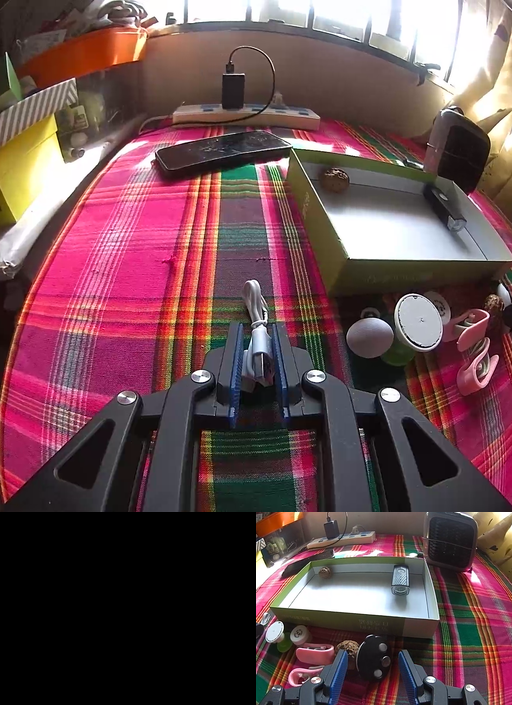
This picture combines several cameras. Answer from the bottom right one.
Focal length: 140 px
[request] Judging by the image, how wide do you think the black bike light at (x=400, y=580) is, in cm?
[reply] 2.6 cm
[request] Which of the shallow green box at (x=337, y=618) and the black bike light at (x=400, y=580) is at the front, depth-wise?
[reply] the shallow green box
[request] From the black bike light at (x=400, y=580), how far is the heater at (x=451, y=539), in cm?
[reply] 15.0 cm
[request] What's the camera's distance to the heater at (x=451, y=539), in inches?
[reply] 8.1 in
